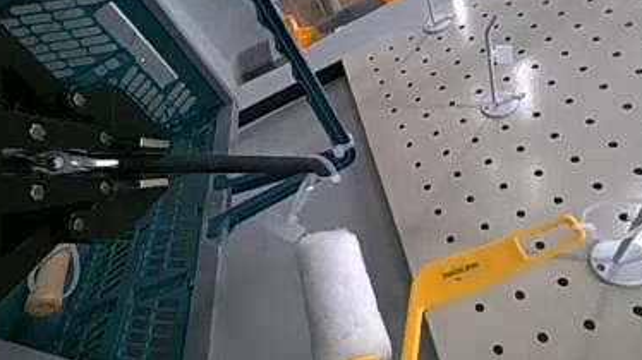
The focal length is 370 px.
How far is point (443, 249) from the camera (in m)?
0.30
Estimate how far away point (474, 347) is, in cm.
25.3
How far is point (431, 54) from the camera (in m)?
0.45
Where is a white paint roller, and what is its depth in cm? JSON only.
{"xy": [349, 336], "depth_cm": 19.0}
